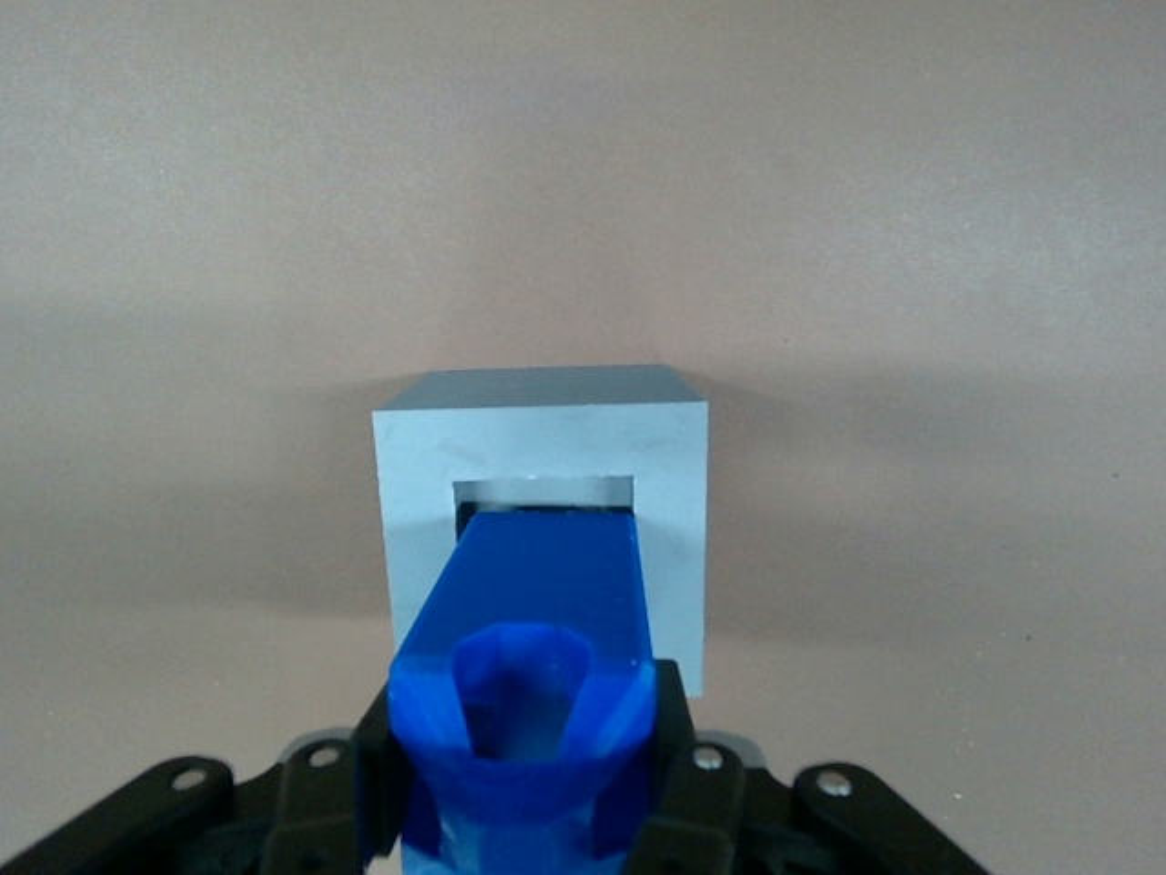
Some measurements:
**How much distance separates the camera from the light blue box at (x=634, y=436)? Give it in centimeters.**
18.4

